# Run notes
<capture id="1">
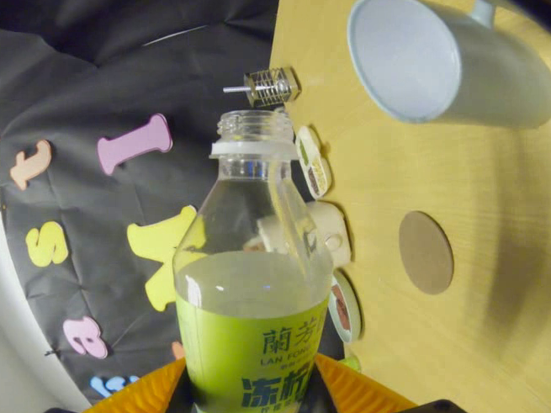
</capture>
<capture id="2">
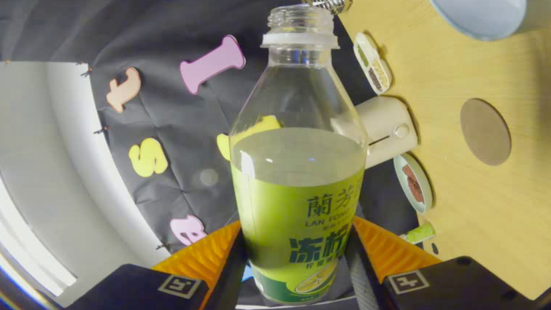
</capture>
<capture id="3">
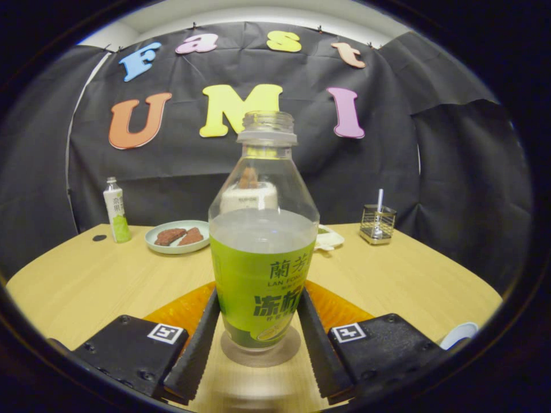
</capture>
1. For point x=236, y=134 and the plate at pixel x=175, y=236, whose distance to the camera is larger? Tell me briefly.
Point x=236, y=134, I'd say.
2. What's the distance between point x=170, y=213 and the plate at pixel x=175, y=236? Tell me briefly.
Best guess: 9.7 inches.
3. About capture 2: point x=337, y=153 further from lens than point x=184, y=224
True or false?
False
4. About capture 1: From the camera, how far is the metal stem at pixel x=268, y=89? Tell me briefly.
22.5 inches or so.
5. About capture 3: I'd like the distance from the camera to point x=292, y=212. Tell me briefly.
It's about 3.3 inches away.
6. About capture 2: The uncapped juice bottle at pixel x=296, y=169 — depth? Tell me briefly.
Its depth is about 3.1 inches.
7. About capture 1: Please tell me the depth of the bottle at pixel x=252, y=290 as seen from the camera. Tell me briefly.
I'd say 2.8 inches.
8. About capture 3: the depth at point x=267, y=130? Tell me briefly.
3.2 inches, roughly.
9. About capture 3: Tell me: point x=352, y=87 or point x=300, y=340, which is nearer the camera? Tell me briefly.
I'd say point x=300, y=340.
